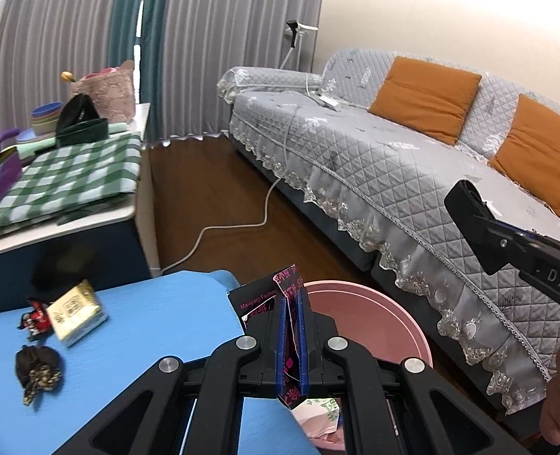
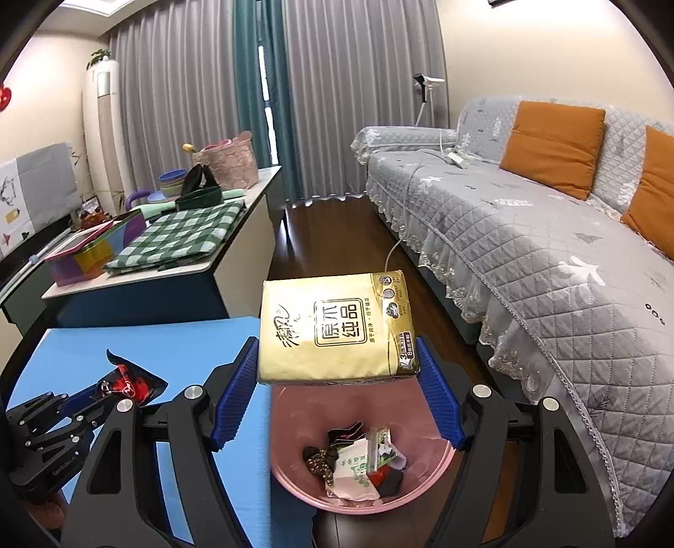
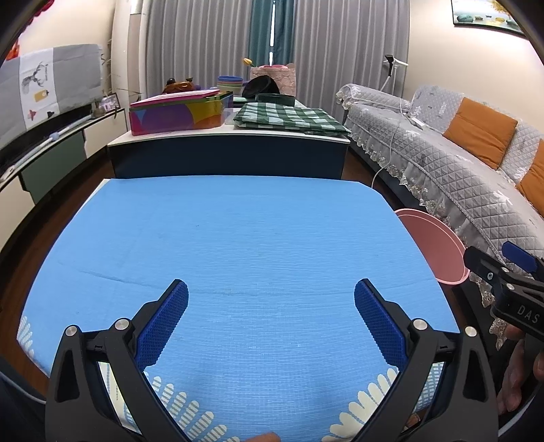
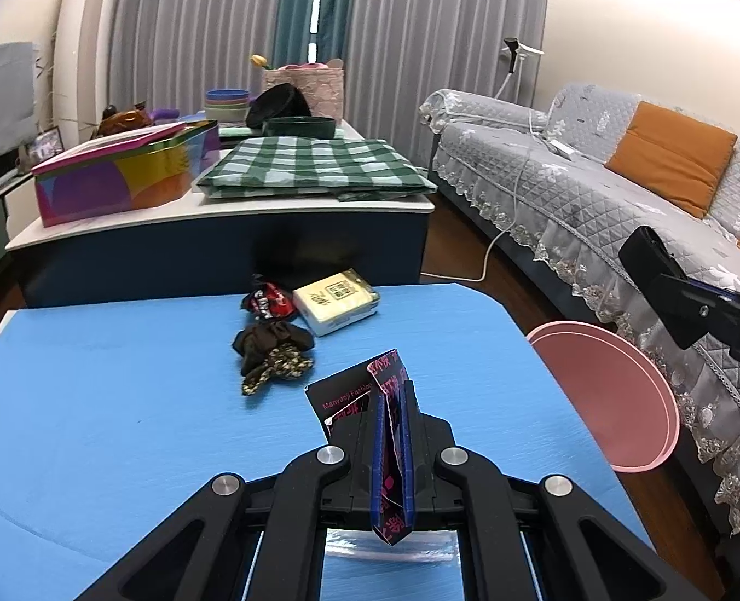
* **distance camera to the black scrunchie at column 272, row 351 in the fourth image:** 10.4in.
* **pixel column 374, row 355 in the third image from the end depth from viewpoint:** 4.1in.
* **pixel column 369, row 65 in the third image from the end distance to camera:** 62.4in.
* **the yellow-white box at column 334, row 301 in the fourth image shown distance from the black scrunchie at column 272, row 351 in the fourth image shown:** 3.4in.
